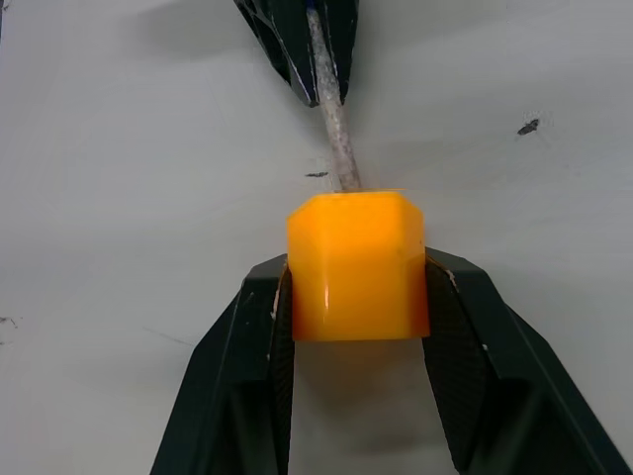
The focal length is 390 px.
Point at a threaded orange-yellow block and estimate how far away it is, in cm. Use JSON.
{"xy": [354, 242], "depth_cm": 7.8}
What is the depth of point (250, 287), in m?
0.075
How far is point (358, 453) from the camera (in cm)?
8.2
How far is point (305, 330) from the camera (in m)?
0.078
